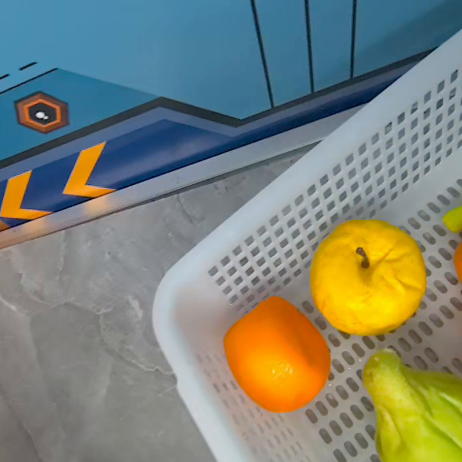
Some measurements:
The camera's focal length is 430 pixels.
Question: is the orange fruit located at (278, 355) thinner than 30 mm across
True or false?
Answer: false

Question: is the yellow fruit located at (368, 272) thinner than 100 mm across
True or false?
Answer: true

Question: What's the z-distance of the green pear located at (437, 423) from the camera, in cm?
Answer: about 24.7 cm

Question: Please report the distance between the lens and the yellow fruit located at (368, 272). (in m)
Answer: about 0.281 m

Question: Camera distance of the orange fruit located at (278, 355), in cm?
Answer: about 28.0 cm

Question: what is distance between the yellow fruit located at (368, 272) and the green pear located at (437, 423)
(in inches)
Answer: about 3.6 in

